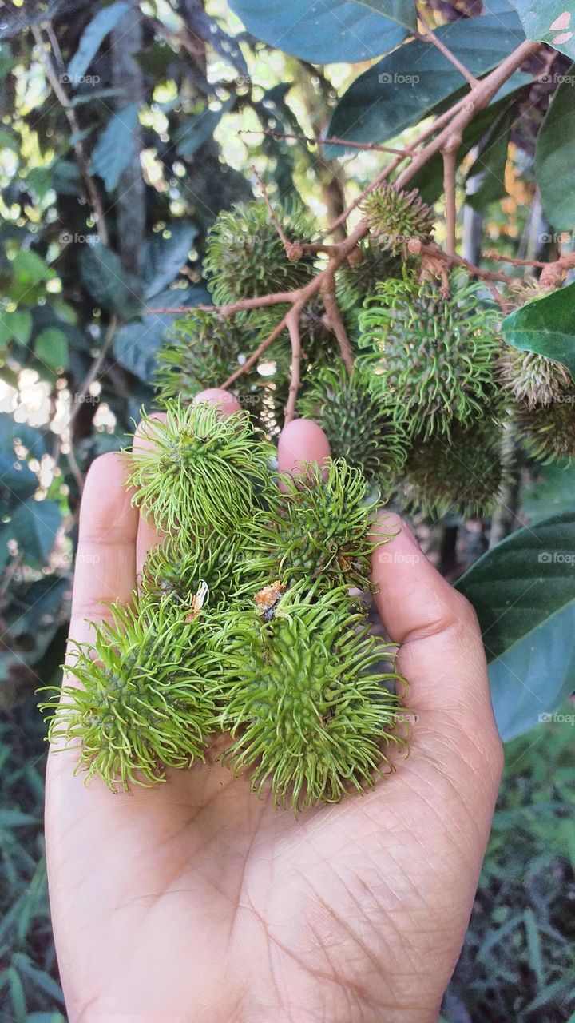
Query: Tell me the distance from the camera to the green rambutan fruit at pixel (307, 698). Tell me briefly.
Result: 24.1 cm, roughly.
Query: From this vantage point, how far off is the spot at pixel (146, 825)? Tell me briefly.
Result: 27.9 cm or so.
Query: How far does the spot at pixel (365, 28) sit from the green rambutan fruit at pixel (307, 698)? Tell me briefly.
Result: roughly 25.4 cm
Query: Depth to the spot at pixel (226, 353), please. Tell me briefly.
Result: Around 33.8 cm.
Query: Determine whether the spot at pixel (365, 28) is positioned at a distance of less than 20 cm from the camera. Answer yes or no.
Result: No.
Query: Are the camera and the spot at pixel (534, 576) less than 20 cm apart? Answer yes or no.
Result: No.
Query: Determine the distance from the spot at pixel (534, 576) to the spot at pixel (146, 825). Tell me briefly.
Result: Roughly 15.6 cm.
